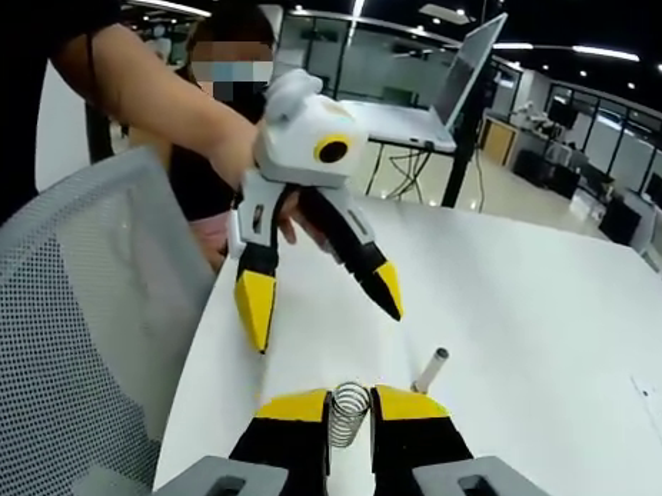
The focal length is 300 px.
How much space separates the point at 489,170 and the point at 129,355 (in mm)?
5027

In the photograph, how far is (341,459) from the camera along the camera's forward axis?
0.186 meters

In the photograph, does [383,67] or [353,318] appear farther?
[383,67]

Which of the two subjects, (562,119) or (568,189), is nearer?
(562,119)

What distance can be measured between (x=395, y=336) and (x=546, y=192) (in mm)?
5247

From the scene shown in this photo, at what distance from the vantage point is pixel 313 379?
0.248 m

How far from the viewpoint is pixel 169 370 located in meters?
0.241

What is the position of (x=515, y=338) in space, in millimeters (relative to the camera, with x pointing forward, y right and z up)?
(310, 225, -109)

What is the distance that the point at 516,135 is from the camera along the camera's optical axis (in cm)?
410.7

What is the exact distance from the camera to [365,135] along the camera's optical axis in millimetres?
216

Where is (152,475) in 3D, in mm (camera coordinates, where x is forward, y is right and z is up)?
(171, -157, -193)

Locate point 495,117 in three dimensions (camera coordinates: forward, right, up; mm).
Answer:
(4592, 2970, 2413)

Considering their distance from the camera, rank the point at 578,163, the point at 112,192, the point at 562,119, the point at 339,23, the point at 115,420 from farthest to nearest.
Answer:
the point at 339,23 > the point at 578,163 > the point at 562,119 > the point at 112,192 > the point at 115,420

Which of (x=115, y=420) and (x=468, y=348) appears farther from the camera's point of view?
(x=468, y=348)

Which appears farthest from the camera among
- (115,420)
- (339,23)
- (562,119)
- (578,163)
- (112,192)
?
(339,23)

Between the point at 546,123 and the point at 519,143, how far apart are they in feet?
2.366

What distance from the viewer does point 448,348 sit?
292 mm

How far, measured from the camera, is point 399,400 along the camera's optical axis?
0.094 metres

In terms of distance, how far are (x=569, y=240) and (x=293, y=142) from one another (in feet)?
2.413

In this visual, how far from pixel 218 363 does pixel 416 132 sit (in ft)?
1.462

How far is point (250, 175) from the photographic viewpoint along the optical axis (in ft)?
0.718

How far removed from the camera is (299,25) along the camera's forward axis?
4.714 metres

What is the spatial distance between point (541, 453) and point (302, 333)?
10.61 inches
